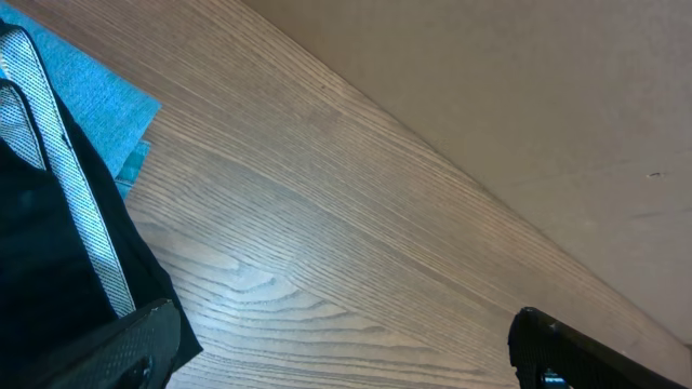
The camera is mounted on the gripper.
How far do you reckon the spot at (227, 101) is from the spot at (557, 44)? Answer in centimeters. 31.8 cm
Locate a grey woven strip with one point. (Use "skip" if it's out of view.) (79, 205)
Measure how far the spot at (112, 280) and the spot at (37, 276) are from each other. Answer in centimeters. 4.9 cm
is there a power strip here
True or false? false
